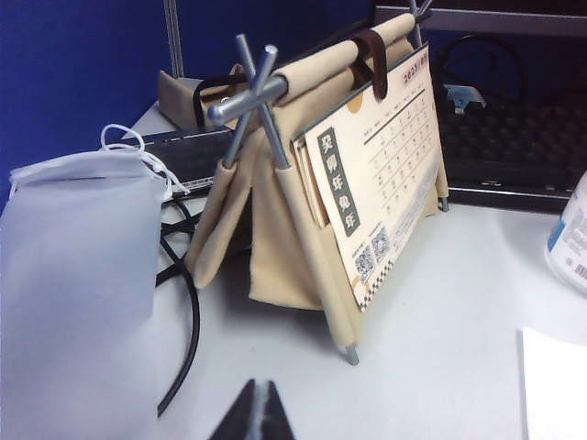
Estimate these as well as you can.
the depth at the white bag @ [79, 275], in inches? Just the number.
10.5

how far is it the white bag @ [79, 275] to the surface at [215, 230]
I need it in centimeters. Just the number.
10.8

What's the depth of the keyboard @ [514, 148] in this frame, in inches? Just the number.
15.2

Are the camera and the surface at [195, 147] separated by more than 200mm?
Yes

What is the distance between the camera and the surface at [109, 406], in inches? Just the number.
8.3

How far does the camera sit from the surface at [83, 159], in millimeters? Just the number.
338

